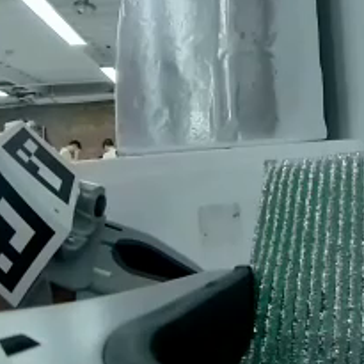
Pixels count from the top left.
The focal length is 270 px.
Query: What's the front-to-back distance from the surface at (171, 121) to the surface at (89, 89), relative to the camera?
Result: 487.8 cm
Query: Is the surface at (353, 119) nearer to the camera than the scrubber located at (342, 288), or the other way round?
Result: the scrubber located at (342, 288)
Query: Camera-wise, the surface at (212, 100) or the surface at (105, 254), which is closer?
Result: the surface at (105, 254)
